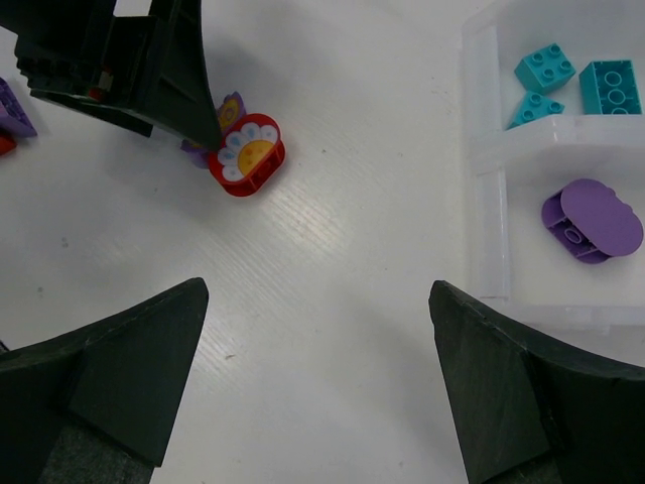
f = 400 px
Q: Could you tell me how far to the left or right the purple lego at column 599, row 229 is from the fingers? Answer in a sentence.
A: Taken left-right from the claw, the purple lego at column 599, row 229 is located 19.5 centimetres to the right.
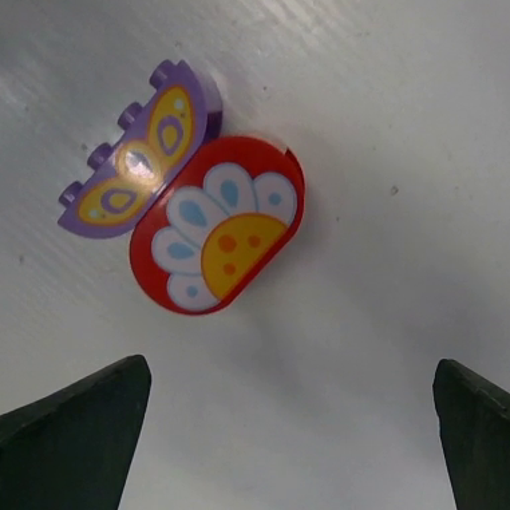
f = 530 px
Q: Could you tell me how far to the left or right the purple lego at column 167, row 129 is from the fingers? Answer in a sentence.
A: Taken left-right from the claw, the purple lego at column 167, row 129 is located 3.5 centimetres to the left.
